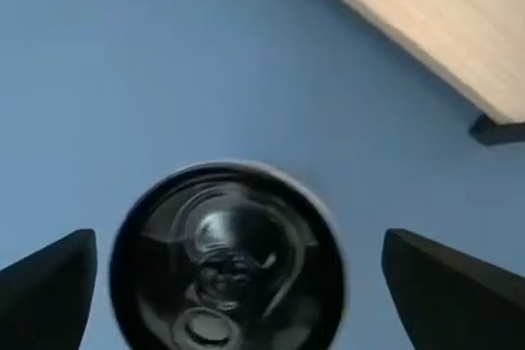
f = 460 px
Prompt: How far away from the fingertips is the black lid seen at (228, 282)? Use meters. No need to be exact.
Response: 0.01 meters

